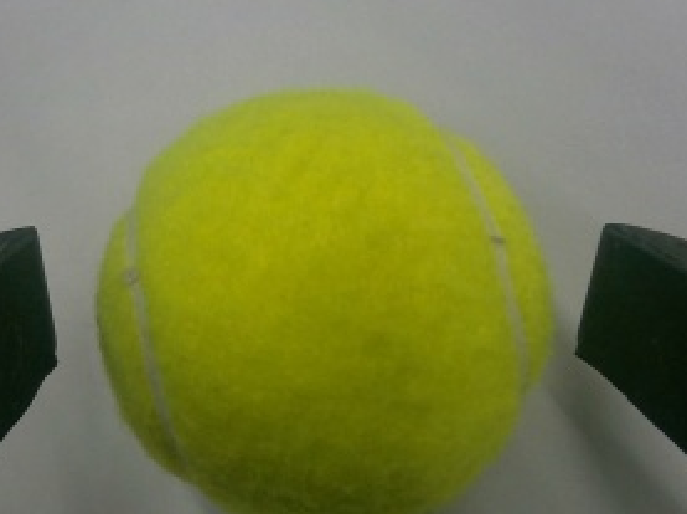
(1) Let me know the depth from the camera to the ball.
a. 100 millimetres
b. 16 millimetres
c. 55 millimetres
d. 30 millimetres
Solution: c
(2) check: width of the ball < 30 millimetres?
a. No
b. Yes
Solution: a
